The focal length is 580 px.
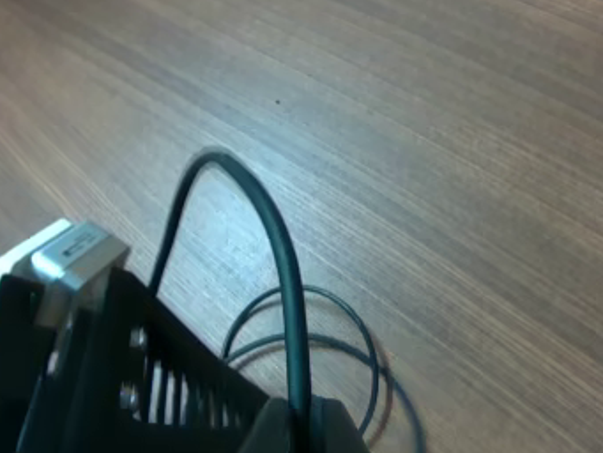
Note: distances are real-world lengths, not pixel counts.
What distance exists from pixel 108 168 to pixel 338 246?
0.196m

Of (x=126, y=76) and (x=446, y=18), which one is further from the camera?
(x=126, y=76)

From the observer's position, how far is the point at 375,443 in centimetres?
31.0

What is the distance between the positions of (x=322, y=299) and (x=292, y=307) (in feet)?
0.785

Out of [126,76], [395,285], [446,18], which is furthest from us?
[126,76]

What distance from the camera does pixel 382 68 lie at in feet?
1.397

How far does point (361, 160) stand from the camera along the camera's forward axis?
39.3 centimetres

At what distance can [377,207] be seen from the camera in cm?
37.3

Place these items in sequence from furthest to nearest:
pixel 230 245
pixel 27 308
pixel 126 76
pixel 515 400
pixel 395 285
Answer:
pixel 126 76 > pixel 230 245 > pixel 395 285 > pixel 515 400 > pixel 27 308

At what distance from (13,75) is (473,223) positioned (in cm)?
42.8

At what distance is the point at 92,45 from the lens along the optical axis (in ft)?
1.686

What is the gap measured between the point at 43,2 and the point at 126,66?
150 millimetres

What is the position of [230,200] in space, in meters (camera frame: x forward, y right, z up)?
(0.403, -0.049, 0.018)

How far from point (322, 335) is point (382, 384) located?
4.5 cm

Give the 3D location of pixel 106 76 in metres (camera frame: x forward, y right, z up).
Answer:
(0.490, -0.166, 0.128)

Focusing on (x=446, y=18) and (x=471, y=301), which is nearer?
(x=471, y=301)

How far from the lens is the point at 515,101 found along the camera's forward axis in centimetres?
38.6

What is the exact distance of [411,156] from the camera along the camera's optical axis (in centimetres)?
38.5

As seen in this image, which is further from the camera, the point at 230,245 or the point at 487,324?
the point at 230,245

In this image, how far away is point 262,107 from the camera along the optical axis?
43.4 centimetres

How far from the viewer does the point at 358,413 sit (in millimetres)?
318

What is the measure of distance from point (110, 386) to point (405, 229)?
244 mm

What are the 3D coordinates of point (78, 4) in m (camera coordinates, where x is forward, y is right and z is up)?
(0.547, -0.214, 0.213)
